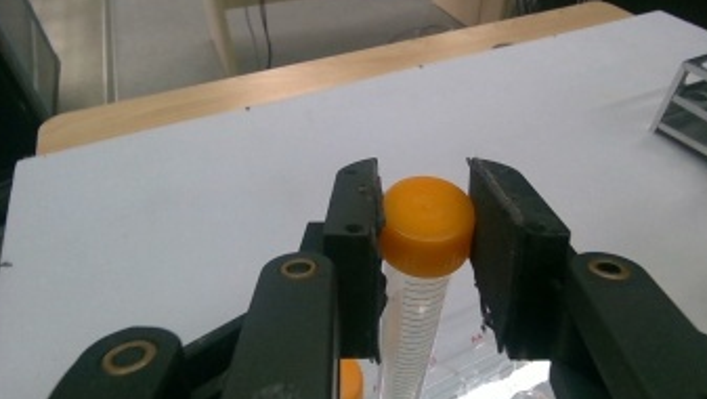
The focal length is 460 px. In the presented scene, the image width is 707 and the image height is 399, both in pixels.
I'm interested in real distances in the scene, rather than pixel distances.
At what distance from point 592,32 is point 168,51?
6.347 ft

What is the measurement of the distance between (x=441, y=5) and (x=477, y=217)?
2.408 meters

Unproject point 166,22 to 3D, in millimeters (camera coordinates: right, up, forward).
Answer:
(-930, 886, 2301)

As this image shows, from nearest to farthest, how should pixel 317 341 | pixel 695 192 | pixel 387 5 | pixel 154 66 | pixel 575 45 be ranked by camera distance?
pixel 317 341 < pixel 695 192 < pixel 575 45 < pixel 154 66 < pixel 387 5

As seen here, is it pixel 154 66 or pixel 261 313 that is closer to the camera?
pixel 261 313

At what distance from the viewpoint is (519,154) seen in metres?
0.400

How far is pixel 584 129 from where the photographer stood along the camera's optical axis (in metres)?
0.425

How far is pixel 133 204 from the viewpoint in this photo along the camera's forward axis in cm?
36.6

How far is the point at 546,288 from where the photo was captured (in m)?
0.077

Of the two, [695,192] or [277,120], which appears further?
[277,120]

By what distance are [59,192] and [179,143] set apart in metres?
0.100

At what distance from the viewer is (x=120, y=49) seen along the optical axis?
2094 mm

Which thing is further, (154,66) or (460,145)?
(154,66)

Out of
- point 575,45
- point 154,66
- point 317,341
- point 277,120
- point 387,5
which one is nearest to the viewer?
point 317,341

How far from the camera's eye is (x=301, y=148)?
0.413 metres

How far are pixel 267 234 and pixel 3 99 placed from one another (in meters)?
1.315

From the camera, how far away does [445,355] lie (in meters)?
0.267

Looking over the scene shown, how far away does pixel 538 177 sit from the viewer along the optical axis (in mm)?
377

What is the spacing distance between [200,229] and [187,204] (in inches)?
1.24

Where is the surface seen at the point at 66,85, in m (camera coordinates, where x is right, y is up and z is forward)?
(-1.144, 0.457, 1.859)

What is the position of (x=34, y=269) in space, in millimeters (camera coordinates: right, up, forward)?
(-219, -48, 324)

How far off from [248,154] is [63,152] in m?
0.165

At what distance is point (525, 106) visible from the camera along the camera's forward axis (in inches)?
17.89
